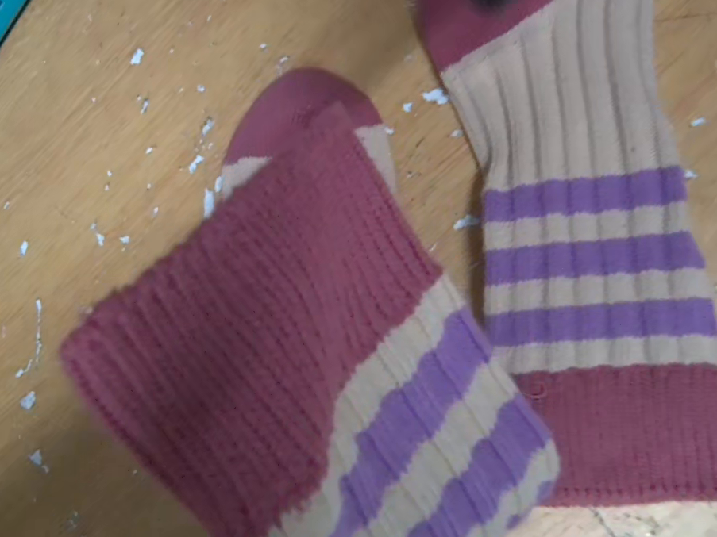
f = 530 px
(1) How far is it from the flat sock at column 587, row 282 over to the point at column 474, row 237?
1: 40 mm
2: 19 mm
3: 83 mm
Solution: 1
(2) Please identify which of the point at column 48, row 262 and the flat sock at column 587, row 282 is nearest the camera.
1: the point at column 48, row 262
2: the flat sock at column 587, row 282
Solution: 2
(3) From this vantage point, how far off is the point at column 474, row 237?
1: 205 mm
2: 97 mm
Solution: 1
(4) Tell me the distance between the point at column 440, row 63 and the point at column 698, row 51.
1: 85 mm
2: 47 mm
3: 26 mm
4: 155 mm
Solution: 1
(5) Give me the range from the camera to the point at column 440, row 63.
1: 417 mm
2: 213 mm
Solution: 2
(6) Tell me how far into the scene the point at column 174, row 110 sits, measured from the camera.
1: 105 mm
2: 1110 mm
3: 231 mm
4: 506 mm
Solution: 3
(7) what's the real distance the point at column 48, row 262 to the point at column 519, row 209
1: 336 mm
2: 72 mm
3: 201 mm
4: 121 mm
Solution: 3
